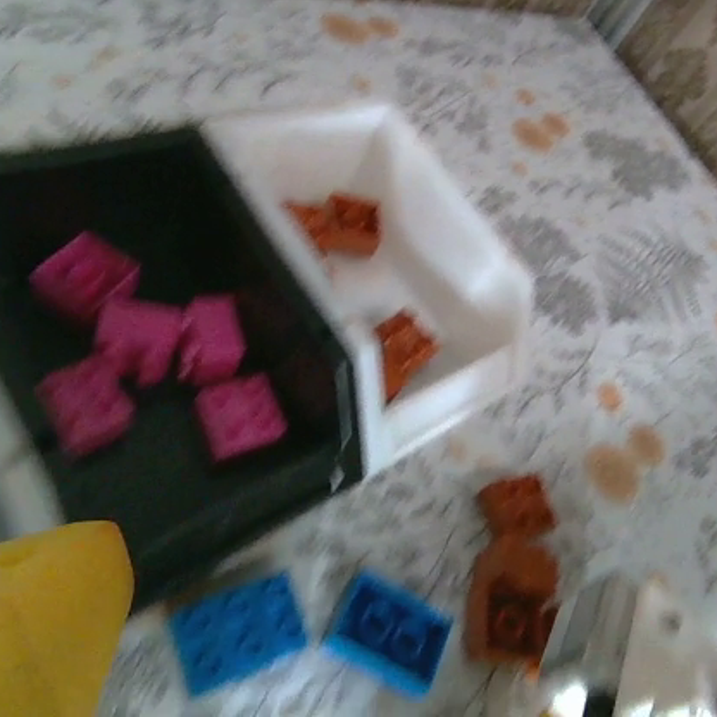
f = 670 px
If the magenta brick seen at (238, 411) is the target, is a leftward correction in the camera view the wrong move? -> no
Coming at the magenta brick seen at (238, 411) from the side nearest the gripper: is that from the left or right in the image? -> right
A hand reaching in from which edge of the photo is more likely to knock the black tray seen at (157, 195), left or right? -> left
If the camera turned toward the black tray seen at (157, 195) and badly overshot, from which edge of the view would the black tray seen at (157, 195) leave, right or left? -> right
